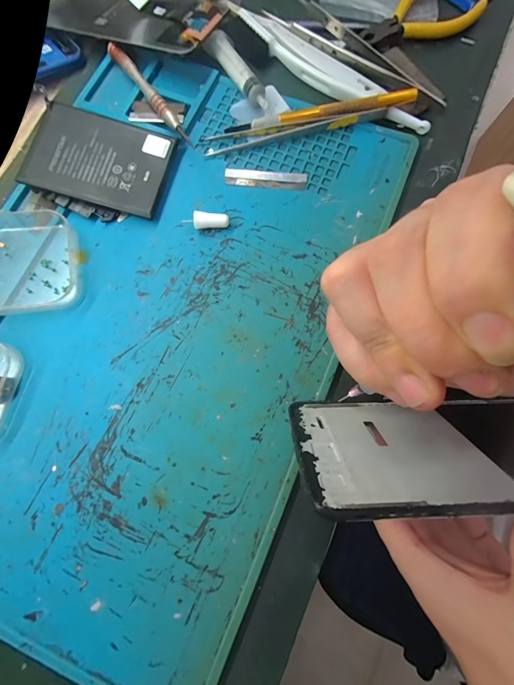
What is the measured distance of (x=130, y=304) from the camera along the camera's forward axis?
0.620 feet

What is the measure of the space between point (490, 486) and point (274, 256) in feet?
0.53

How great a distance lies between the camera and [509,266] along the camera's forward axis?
0.07 meters

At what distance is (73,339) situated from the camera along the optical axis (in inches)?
7.26

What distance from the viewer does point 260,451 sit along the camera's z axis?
170 millimetres

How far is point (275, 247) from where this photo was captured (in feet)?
0.65

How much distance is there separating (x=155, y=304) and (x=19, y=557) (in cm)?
15.8

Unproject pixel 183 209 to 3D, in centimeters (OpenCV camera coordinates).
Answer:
(-5.1, -9.3, 20.3)

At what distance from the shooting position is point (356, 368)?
4.49 inches

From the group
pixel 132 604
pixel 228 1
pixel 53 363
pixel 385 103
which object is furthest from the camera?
pixel 228 1

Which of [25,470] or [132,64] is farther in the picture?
[132,64]

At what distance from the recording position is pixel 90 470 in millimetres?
168

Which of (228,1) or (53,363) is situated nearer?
(53,363)

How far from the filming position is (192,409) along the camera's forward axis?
0.18m

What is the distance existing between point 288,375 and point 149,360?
0.09 m

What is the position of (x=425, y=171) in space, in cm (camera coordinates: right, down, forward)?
(11.9, -12.1, 20.6)

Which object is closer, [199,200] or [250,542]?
[250,542]

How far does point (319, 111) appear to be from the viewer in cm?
20.5

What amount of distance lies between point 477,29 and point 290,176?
0.653 ft

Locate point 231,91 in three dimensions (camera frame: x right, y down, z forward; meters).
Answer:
(-0.020, -0.191, 0.223)

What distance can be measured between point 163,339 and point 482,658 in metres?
0.21

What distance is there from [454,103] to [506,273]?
241mm

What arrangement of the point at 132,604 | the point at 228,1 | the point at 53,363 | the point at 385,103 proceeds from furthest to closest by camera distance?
the point at 228,1, the point at 385,103, the point at 53,363, the point at 132,604
